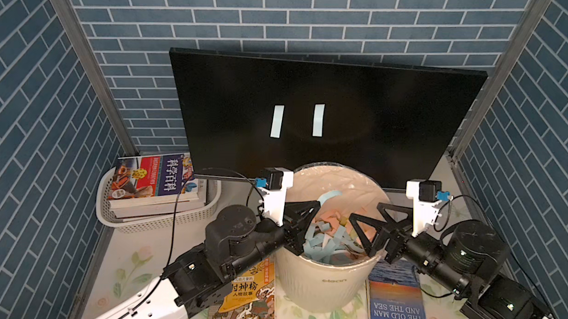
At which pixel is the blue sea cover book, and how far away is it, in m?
(396, 307), 0.864 m
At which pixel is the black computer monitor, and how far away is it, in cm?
(282, 112), 73.4 cm
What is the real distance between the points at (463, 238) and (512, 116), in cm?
71.6
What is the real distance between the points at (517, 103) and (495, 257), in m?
0.72
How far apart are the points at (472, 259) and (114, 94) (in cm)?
107.1
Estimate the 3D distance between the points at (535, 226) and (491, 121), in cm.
36.3
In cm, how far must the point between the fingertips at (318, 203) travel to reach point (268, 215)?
10.3
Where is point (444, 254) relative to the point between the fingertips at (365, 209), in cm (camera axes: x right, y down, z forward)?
9.0, 5.7, -12.1
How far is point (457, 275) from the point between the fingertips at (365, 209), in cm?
18.8
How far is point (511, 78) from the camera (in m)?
0.99
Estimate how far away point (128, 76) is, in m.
1.03
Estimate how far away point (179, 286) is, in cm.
48.2
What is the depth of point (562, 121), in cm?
80.2
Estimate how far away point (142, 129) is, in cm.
118.7
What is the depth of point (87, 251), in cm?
97.8
